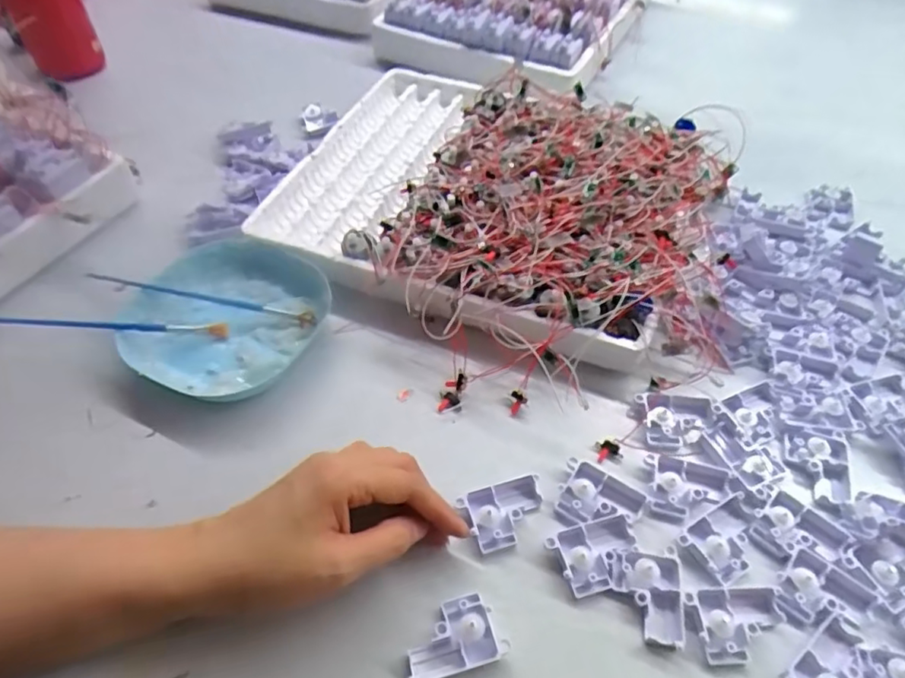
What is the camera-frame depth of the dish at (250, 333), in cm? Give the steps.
Edges: (119, 316), (327, 316)
Actual span across the line of sight ≈ 15.1 cm
Apparent span = 327 − 119 = 208 px
Focal length ≈ 610 px
Distance from the camera = focal length × actual span ÷ apparent span = 610 × 15.1 ÷ 208 = 44.3 cm
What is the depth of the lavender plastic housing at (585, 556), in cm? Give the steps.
Edges: (563, 573), (636, 540)
Actual span across the line of sight ≈ 4.6 cm
Apparent span = √((636 − 563)² + (573 − 540)²) = 80 px
Distance from the camera = focal length × actual span ÷ apparent span = 610 × 4.6 ÷ 80 = 35.1 cm
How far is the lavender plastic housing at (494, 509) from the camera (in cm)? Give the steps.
Edges: (468, 523), (542, 499)
Actual span across the line of sight ≈ 4.6 cm
Apparent span = √((542 − 468)² + (523 − 499)²) = 78 px
Distance from the camera = focal length × actual span ÷ apparent span = 610 × 4.6 ÷ 78 = 36.0 cm
